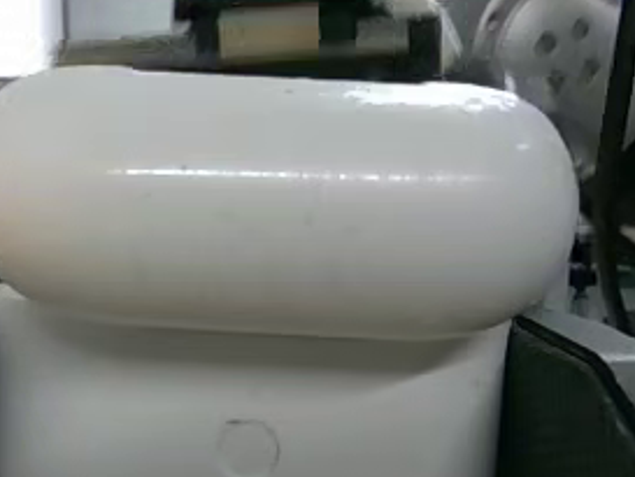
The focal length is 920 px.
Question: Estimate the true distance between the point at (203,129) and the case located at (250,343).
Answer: 2.1cm

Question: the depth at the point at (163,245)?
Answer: 7.8cm

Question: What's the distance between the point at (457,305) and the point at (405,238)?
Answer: 0.8cm

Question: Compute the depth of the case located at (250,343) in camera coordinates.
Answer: 8.7cm

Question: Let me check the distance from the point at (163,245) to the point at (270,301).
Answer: 1.1cm

